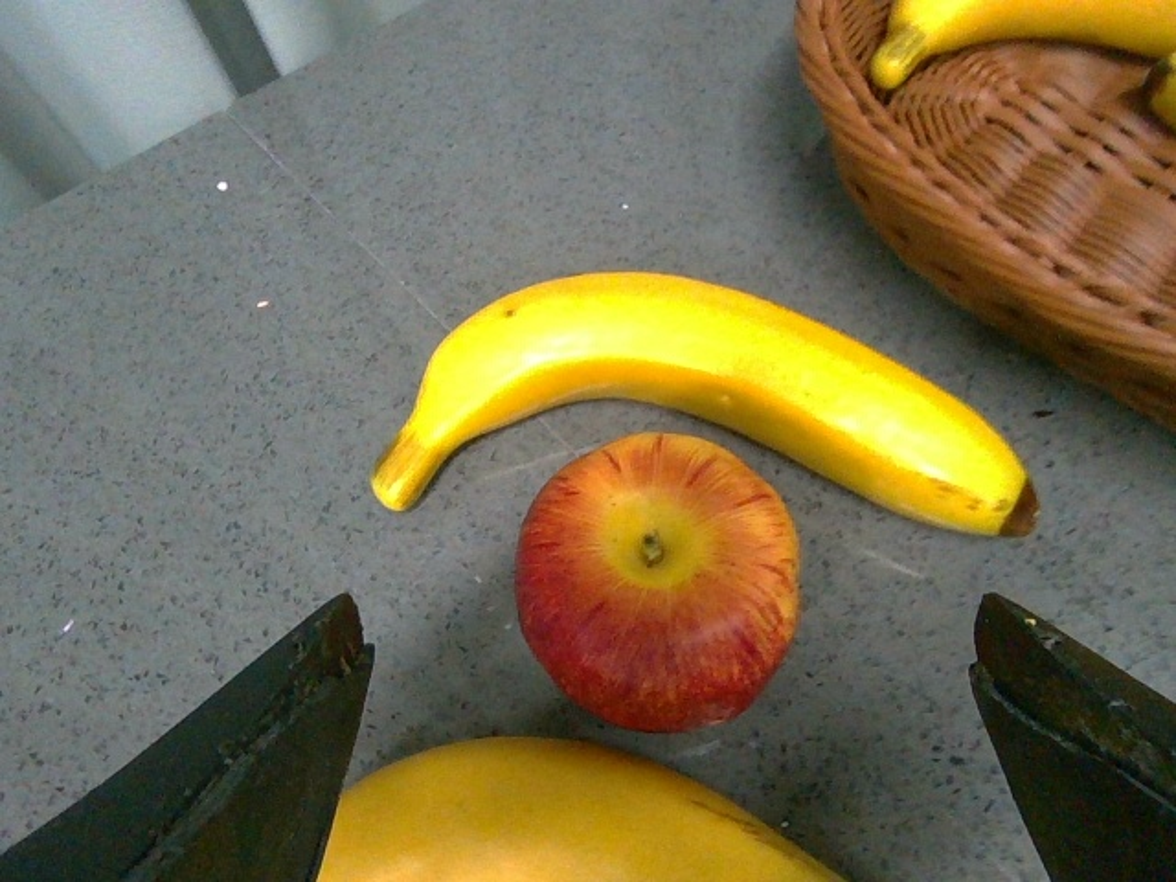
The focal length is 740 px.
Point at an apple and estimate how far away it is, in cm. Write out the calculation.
Position in the image: (658, 552)
Opposite edges: (656, 432), (656, 730)
Size in pixels = 730 - 432 = 298 px
Real size ≈ 6.6 cm
Depth = focal length * real size / size in pixels = 740 * 6.6 / 298 = 16.4 cm
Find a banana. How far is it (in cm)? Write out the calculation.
Position in the image: (717, 353)
Opposite edges: (421, 387), (972, 410)
Size in pixels = sqrt((972 - 421)^2 + (410 - 387)^2) = 551 px
Real size ≈ 16.4 cm
Depth = focal length * real size / size in pixels = 740 * 16.4 / 551 = 22.0 cm
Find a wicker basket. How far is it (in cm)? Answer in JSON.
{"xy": [1015, 173], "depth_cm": 27.4}
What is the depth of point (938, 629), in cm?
20.8
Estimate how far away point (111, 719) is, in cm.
21.4
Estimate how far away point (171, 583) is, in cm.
23.6
